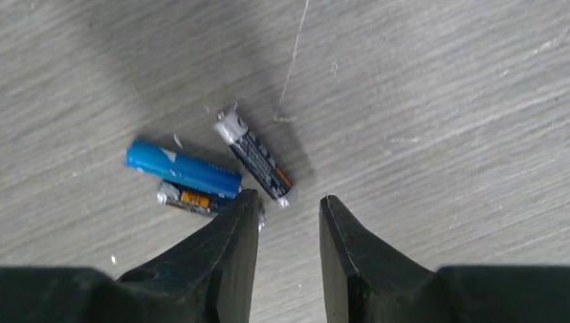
Q1. Looking at this photo, what's the depth of the dark battery @ [256, 159]? Tell me briefly.
A1. Close to 15.3 cm.

Q2. Which would the camera see as farther away: the blue battery @ [183, 170] or the surface at [237, 273]? Answer in a sentence.
A2. The blue battery @ [183, 170] is more distant.

Q3. At what distance from the camera does the surface at [175, 190] appear? Answer in a sentence.
A3. It's about 15.7 cm away.

Q4. how far the surface at [175, 190] from the dark battery @ [256, 159]
Answer in a sentence.
A4. That's roughly 3.3 cm.

